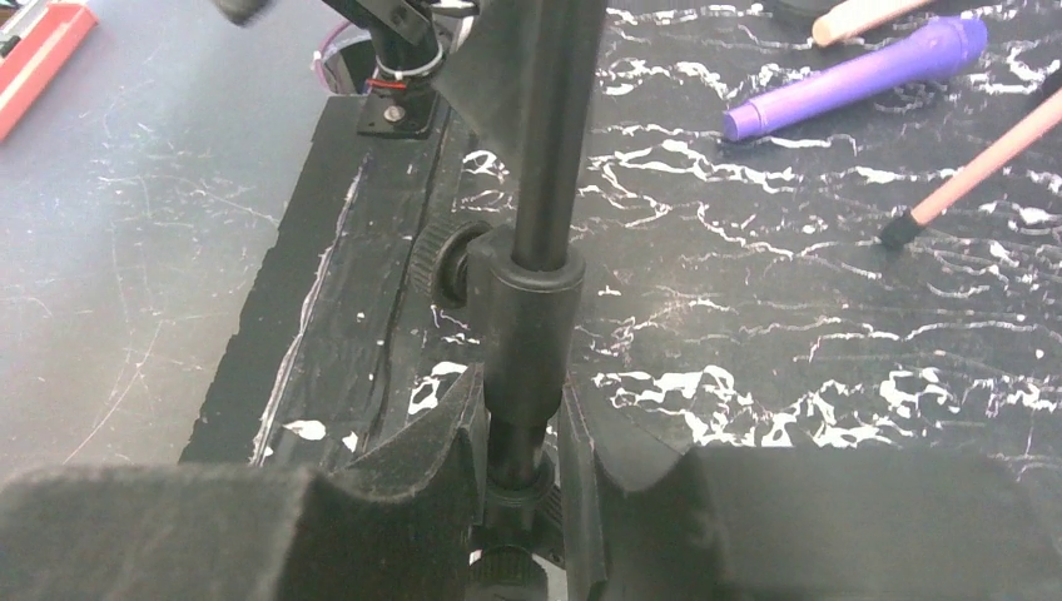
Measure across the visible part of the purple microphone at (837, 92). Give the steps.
True size ≈ 23.6 cm
Edge pixels: (730, 139), (986, 29)
Apparent size = √((986 - 730)² + (139 - 29)²) = 279 px
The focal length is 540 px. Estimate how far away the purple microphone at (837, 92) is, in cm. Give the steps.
Depth = focal length × true size / apparent size = 540 × 23.6 / 279 = 45.7 cm
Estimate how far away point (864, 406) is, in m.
0.34
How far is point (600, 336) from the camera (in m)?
0.39
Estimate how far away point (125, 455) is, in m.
0.37
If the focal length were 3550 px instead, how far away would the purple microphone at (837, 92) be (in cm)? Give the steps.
Depth = focal length × true size / apparent size = 3550 × 23.6 / 279 = 300.3 cm
